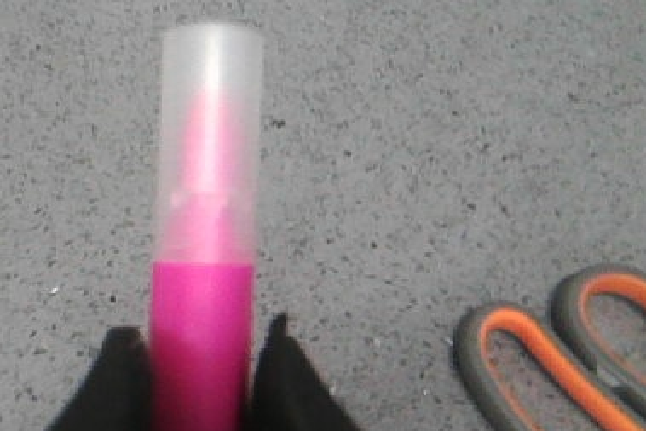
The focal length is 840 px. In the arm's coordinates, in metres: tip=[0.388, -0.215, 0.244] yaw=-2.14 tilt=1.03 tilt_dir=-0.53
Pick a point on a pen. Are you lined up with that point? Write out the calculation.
Pen: at (205, 344)
Where the gripper would land, going straight down: (202, 395)
Offset right in the image ≈ 0.001 m
Offset up in the image ≈ -0.001 m
Image right, in the arm's axes = (cos(yaw), sin(yaw)) = (cos(-2.14), sin(-2.14)) = (-0.539, -0.842)
Image up, in the arm's axes = (-sin(yaw), cos(yaw)) = (0.842, -0.539)
Move = offset right · image right + offset up · image up = 0.001 · (-0.539, -0.842) + (-0.001) · (0.842, -0.539) = (-0.001, 0.000) m
Goal = tip + move = (0.388, -0.215) + (-0.001, 0.000) = (0.387, -0.215) m
Distance to move = √((-0.001)² + 0.000²) = 0.001 m
Lined up (within 0.02 m)? 0.001 < 0.02, so yes
